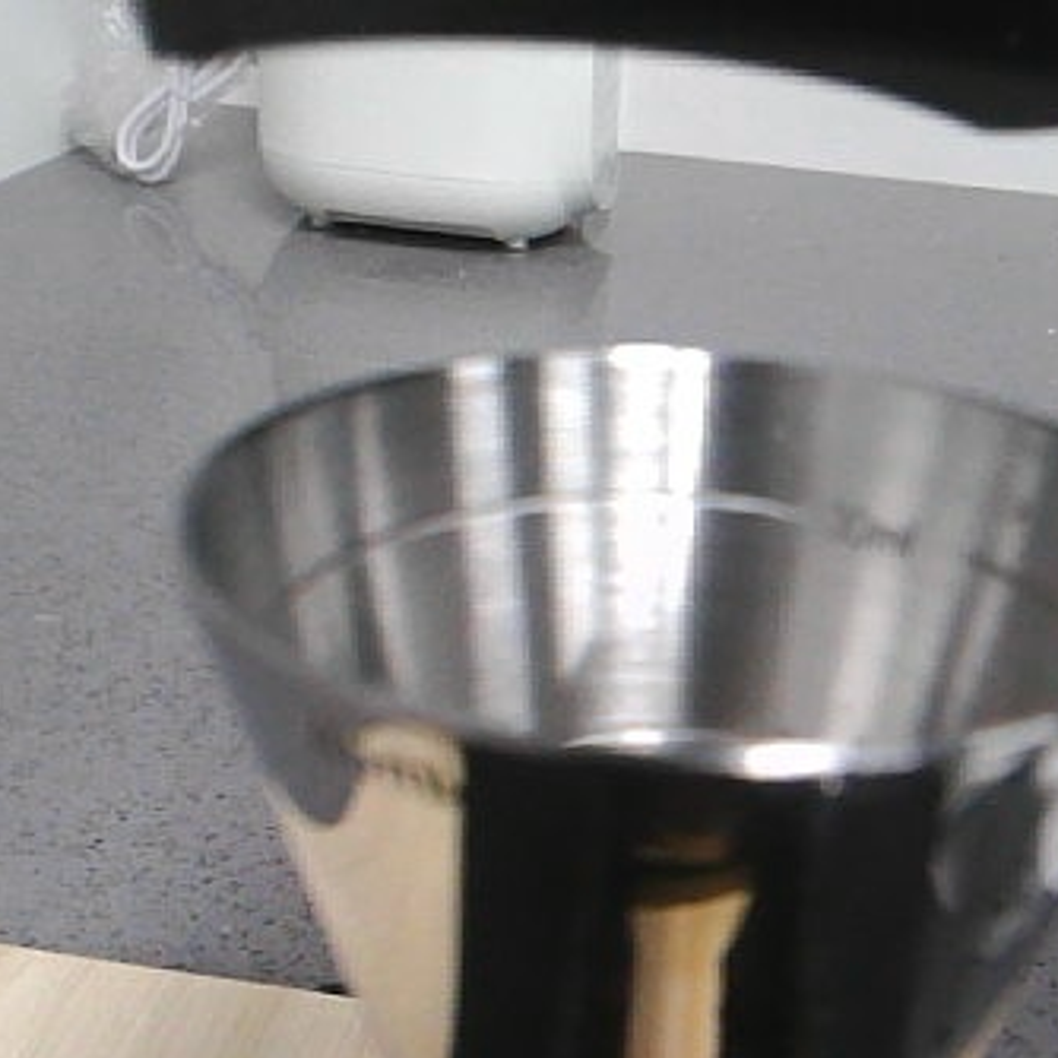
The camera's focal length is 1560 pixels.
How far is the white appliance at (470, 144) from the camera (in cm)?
93.3
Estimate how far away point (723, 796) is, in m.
0.054
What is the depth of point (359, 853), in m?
0.063
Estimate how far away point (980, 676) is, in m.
0.098
